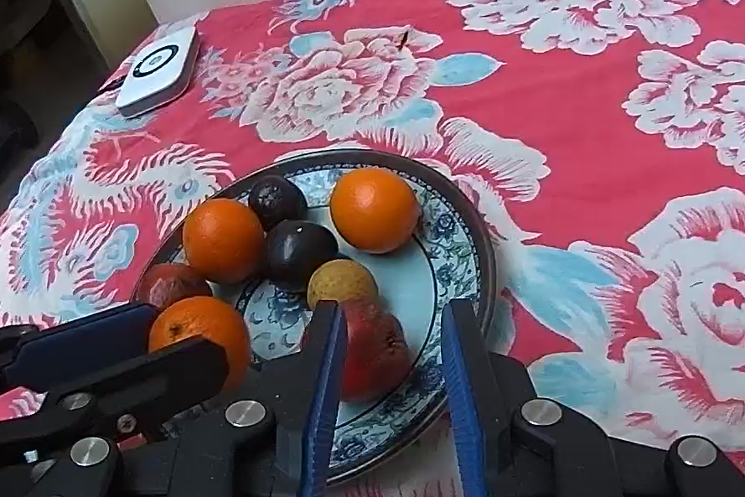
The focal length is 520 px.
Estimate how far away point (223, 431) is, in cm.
7.2
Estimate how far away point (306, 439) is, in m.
0.075
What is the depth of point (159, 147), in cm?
30.0
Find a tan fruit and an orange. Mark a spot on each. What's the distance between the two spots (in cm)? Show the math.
Tan fruit: at (341, 279), depth: about 16.6 cm
Orange: at (374, 207), depth: about 18.0 cm
Gap across the image: about 2.5 cm
Depth gap = 18.0 - 16.6 = 1.4 cm
Distance = sqrt(gap across the image^2 + depth gap^2) = sqrt(2.5^2 + 1.4^2) = 2.9 cm
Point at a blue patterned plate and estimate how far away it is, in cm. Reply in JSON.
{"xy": [443, 264], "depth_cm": 18.2}
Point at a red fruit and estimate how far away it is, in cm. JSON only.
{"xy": [164, 283], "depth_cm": 17.2}
